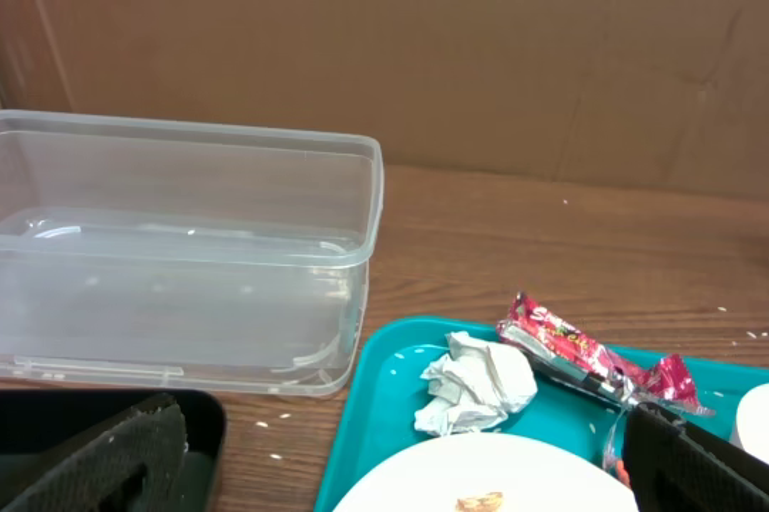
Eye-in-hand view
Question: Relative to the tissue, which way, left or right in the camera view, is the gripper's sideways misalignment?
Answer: Left

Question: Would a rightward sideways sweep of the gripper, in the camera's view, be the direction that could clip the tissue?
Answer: Yes

